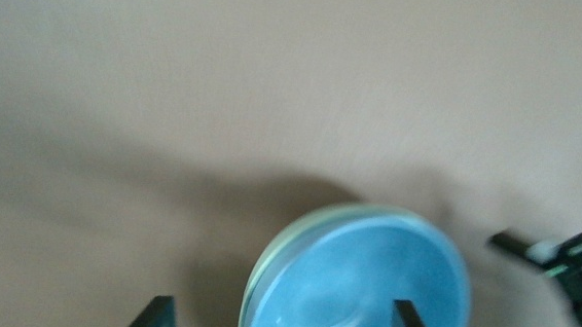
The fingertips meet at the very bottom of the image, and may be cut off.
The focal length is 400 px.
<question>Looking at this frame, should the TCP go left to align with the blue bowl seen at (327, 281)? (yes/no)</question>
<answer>No</answer>
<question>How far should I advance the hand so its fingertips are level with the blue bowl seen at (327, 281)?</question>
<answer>8.3 centimetres</answer>
